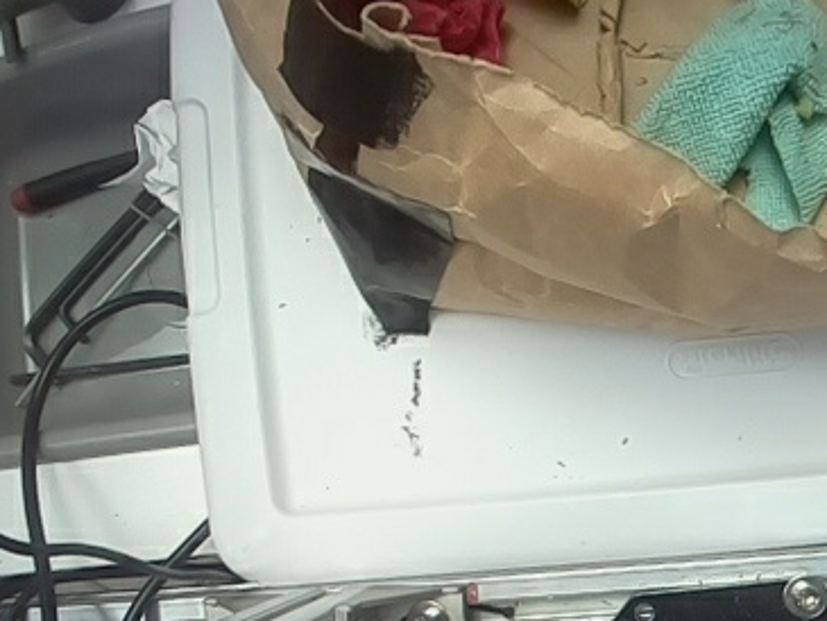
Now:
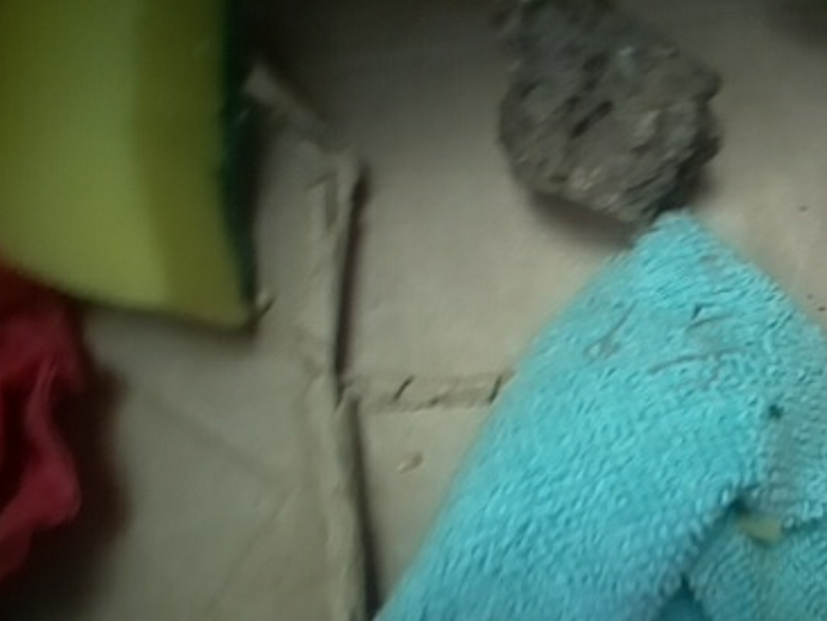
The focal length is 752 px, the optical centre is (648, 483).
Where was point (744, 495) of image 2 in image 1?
[797, 74]
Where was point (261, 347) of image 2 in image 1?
[579, 22]
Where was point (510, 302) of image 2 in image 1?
[696, 15]
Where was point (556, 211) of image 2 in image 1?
out of view
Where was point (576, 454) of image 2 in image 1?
[728, 52]
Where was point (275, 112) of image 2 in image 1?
out of view
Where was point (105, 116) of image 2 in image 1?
out of view
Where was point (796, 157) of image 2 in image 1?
out of view
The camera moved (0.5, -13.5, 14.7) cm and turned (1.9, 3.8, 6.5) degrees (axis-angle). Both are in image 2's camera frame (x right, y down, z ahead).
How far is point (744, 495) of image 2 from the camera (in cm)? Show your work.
Same point in image 1: (797, 74)
Lens distortion: too large to triangulate
Estimated depth ≈ 10.9 cm
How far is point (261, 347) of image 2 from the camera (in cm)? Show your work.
Same point in image 1: (579, 22)
Lens distortion: too large to triangulate
Estimated depth ≈ 12.8 cm
